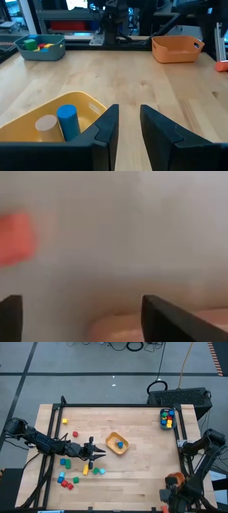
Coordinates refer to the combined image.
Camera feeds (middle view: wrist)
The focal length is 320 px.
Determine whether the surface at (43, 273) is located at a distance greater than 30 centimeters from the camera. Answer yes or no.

no

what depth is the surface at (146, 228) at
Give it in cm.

20 centimeters

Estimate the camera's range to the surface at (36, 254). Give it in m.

0.20 meters

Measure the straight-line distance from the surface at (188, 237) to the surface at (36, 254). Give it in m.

0.09 meters

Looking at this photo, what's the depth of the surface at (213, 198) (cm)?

19 centimeters

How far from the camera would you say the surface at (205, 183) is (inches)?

8 inches

